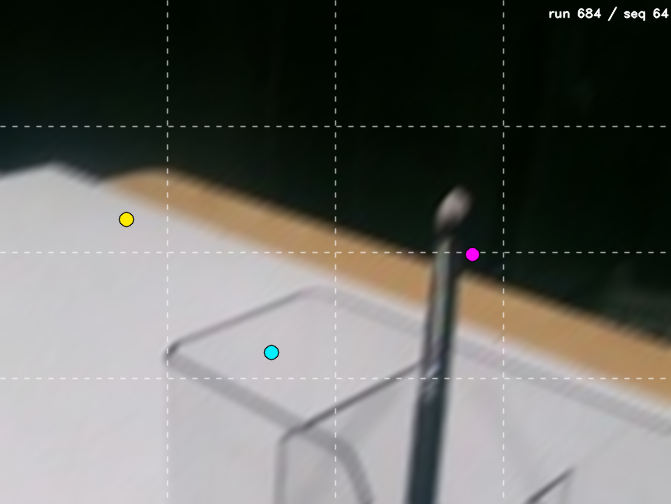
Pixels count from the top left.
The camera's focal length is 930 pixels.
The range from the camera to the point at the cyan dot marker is 0.26 meters.
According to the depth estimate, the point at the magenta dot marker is 1.74 meters from the camera.
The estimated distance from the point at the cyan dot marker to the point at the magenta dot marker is 1.49 meters.
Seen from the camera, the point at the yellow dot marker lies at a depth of 0.62 meters.
